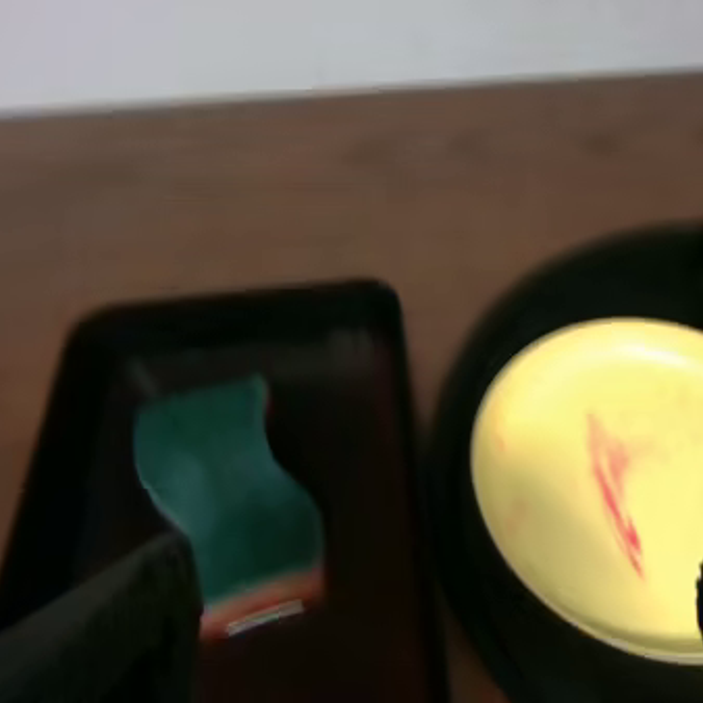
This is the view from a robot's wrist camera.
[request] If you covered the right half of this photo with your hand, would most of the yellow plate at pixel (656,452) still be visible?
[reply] no
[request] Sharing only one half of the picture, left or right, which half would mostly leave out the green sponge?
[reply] right
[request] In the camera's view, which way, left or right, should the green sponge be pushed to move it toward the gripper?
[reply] right
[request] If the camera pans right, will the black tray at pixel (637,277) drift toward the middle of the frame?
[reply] yes
